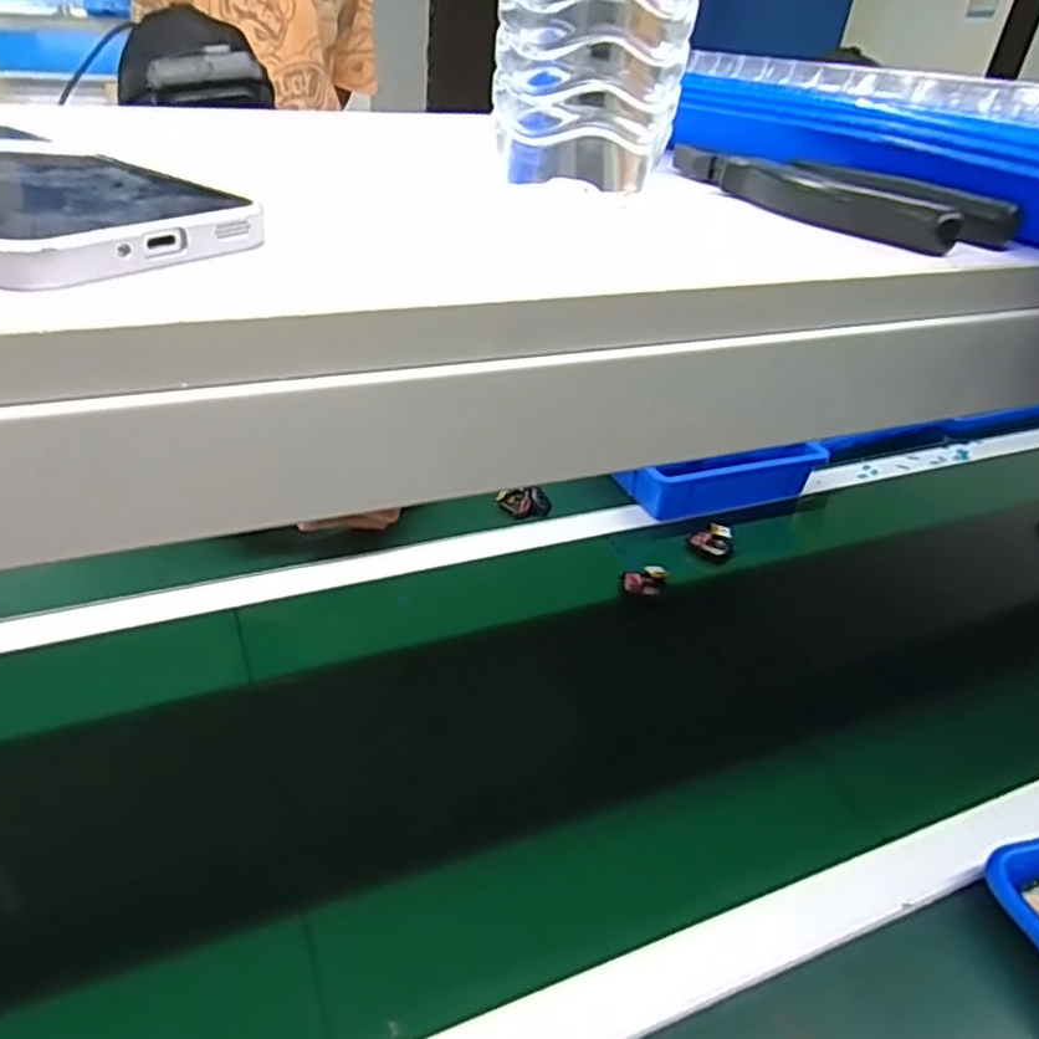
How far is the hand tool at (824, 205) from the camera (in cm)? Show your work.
Edges: (671, 161), (1012, 238)
Real size across the view ~ 14.6 cm
Size in the image = sqrt((1012 - 671)**2 + (238 - 161)**2) = 350 px
Focal length ~ 740 px
Distance = focal length * real size / size in the image = 740 * 14.6 / 350 = 30.9 cm
